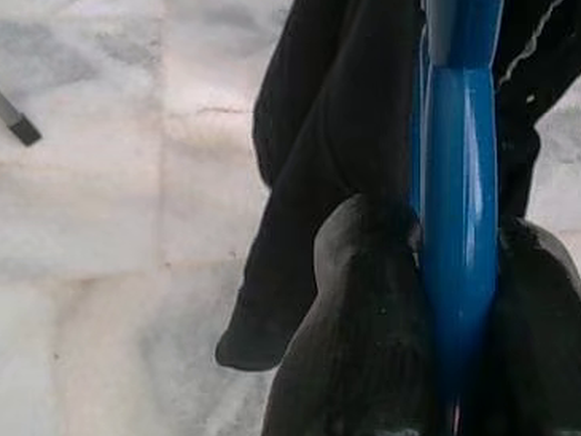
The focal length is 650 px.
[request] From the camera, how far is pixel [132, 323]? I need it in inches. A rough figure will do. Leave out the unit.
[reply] 31
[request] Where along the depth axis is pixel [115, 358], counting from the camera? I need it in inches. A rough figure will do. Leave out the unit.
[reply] 31
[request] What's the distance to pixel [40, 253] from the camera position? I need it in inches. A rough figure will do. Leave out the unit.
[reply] 32
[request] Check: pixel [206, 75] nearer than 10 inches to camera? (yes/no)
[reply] no
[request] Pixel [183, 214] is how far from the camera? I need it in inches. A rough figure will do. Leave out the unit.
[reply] 33
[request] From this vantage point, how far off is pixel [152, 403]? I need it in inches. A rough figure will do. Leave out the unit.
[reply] 30
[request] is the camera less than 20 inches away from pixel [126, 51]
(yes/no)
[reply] no
